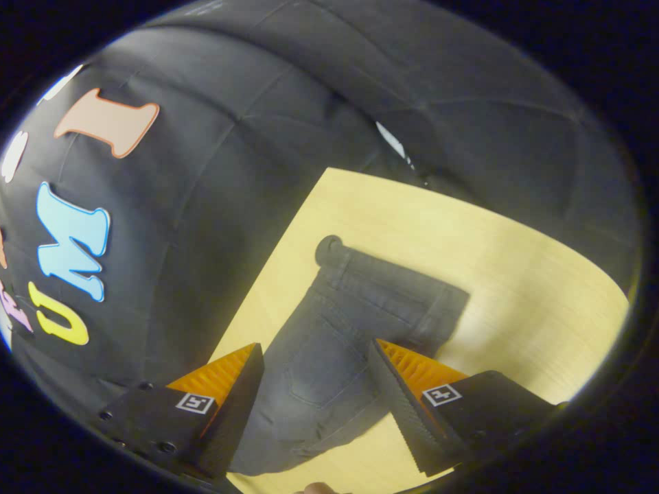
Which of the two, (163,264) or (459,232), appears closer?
(459,232)

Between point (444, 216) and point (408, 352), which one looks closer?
point (408, 352)

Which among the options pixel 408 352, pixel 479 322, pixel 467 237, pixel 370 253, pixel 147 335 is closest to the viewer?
pixel 408 352

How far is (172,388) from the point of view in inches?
2.29

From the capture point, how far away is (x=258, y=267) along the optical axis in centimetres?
58.3

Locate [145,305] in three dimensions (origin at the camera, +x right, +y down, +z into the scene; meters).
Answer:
(-0.516, 0.187, 0.435)

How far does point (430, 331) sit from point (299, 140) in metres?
0.527

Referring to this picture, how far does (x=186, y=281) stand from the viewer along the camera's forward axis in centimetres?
48.0

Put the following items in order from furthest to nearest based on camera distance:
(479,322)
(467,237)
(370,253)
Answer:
(370,253)
(467,237)
(479,322)

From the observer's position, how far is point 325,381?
222mm

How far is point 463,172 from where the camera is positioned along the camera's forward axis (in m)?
0.422

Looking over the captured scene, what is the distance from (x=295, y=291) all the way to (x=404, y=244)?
0.622 ft

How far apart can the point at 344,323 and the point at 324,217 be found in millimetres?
210

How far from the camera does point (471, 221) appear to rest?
216mm

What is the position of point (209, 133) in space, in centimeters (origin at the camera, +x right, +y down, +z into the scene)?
(-26.3, -29.7, 37.8)

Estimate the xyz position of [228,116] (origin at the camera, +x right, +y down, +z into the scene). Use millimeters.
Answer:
(-222, -345, 381)

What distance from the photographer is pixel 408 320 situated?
7.99 inches

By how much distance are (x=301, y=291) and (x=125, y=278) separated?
483mm

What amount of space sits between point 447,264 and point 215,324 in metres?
0.668

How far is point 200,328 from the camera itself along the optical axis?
0.564 metres

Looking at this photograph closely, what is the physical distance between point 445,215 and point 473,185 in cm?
31.7

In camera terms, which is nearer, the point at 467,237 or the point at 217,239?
the point at 467,237

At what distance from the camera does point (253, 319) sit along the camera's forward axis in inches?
15.11
